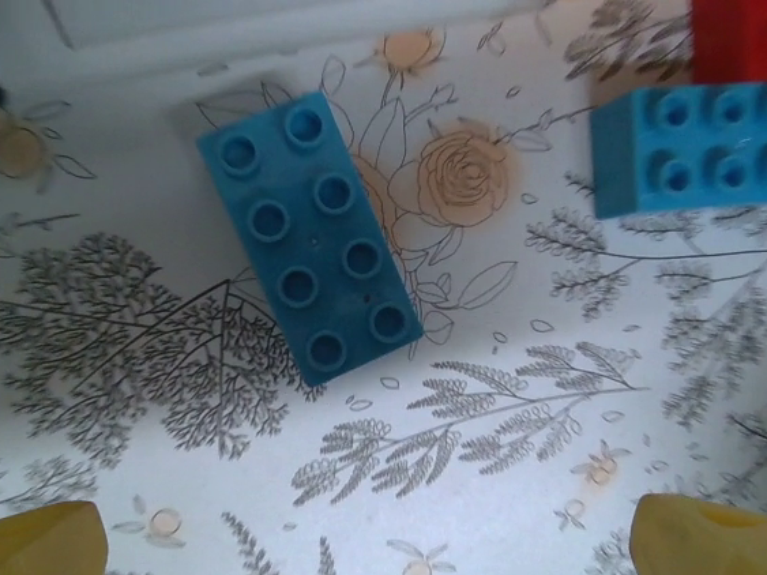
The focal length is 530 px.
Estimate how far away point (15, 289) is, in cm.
13.3
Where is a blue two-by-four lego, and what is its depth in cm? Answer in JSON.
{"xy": [309, 256], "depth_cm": 12.4}
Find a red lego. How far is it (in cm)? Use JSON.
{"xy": [741, 40], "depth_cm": 14.0}
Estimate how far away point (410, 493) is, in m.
0.153
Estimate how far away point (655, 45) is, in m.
0.154
